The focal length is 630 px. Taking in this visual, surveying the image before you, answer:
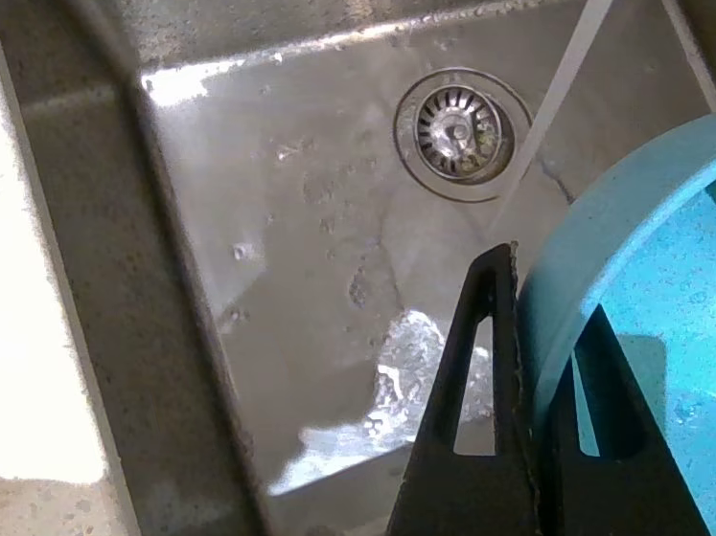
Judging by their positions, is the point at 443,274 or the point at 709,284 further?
the point at 443,274

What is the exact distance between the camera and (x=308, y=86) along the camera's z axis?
1.652 feet

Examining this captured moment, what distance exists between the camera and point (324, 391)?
1.461ft

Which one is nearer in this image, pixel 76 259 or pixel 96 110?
pixel 76 259

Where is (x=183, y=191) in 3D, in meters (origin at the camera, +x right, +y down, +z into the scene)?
(-0.121, -0.054, 0.477)

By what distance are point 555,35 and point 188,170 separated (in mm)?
321

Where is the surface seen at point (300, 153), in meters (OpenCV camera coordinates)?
(-0.040, -0.086, 0.490)

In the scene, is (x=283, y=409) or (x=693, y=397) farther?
(x=283, y=409)

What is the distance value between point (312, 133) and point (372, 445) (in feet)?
0.779

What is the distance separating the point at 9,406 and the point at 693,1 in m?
0.558

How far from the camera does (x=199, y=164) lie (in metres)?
0.483

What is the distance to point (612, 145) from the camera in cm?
50.4

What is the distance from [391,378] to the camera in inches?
17.73

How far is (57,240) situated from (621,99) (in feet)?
1.460

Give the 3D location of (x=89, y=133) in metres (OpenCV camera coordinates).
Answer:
(-0.139, -0.071, 0.361)

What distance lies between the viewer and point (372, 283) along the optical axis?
468mm

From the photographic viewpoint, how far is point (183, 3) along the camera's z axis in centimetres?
43.6

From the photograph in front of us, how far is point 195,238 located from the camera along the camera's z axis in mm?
469

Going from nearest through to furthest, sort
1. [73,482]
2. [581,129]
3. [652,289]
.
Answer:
1. [652,289]
2. [73,482]
3. [581,129]

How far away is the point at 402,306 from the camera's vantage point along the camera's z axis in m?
0.465

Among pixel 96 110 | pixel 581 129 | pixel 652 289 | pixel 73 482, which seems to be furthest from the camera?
pixel 581 129

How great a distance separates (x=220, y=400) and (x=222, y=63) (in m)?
0.252

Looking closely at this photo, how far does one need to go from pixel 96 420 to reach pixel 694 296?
0.200 metres
